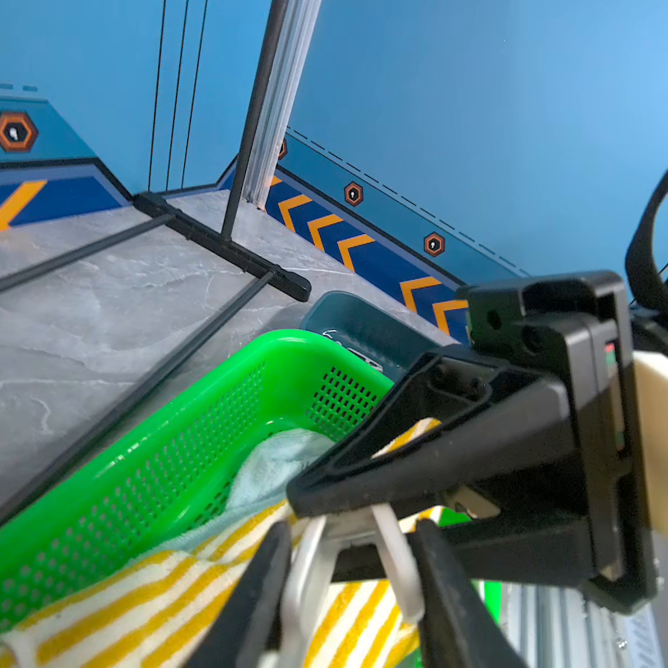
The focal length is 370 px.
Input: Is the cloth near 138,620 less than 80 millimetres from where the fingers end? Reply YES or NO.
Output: NO
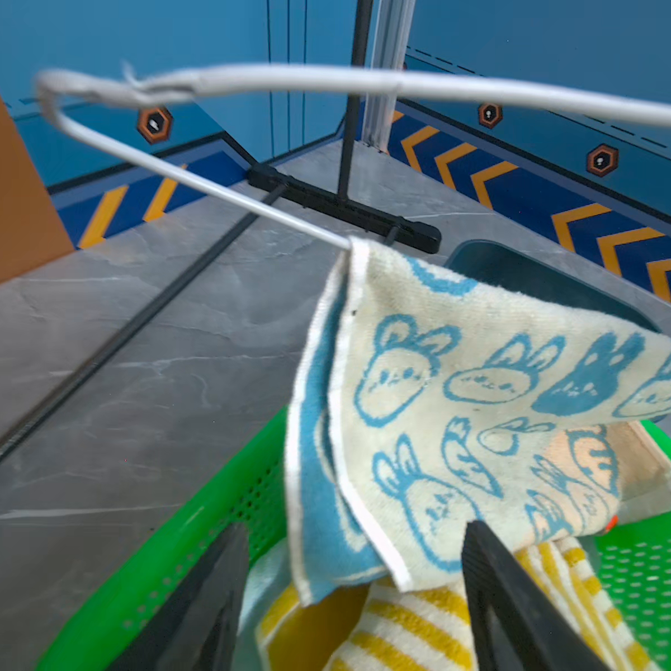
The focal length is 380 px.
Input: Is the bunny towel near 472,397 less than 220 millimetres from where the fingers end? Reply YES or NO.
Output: YES
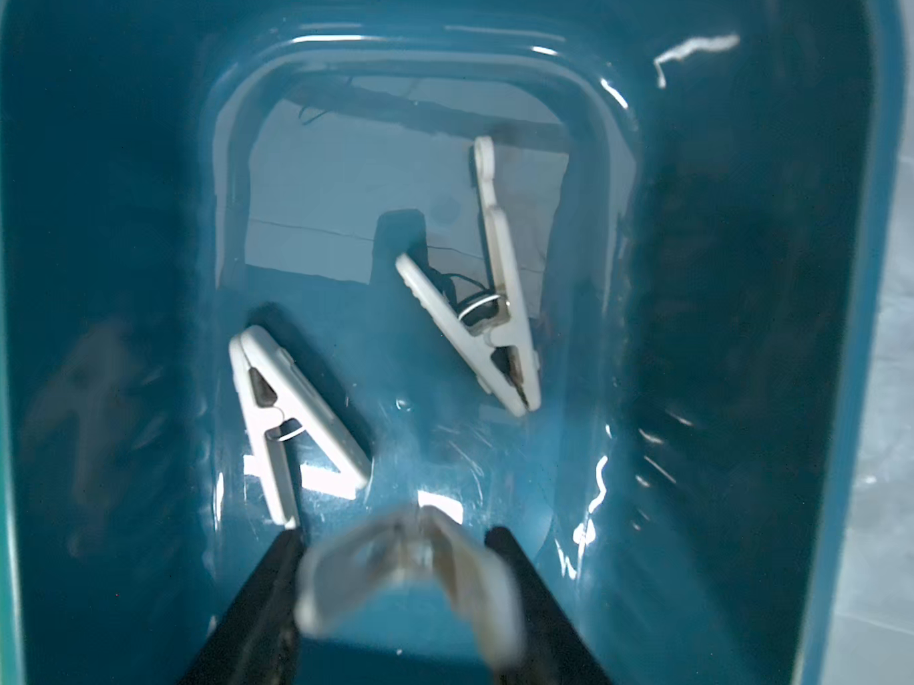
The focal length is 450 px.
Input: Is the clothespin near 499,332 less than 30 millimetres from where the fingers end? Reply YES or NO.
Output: NO
